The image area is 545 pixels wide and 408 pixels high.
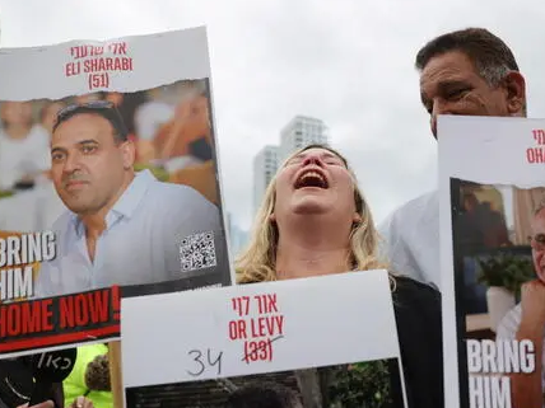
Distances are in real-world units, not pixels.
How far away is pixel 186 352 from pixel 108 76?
756 millimetres

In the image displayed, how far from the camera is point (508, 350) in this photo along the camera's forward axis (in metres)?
1.04

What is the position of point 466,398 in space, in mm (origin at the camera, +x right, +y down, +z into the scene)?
(359, 361, 1011)

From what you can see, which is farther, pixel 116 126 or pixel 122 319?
pixel 116 126

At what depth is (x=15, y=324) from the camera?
53.5 inches

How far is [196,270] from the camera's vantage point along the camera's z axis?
1344mm

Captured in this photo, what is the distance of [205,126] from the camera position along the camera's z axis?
1.42 meters

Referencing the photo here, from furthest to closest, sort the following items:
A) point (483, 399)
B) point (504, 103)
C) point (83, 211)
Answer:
point (504, 103) > point (83, 211) > point (483, 399)

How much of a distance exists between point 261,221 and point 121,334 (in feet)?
2.46

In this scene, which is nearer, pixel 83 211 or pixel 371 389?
pixel 371 389

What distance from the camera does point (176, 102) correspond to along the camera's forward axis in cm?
144

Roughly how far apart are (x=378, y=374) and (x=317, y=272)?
1.89 ft

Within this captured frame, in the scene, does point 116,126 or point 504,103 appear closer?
point 116,126

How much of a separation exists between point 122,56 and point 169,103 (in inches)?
7.3

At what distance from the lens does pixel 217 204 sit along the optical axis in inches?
54.1

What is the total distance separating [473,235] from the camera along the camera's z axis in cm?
109

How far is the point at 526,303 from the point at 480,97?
0.84 metres

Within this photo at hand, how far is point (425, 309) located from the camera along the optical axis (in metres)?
1.42

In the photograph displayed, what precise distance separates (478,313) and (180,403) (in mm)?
598

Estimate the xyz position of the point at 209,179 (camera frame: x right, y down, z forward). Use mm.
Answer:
(-153, -59, 1388)

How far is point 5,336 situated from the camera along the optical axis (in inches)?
53.3

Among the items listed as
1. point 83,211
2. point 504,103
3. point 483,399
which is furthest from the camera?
point 504,103

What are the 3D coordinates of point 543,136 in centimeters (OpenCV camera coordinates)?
(57, -14, 114)
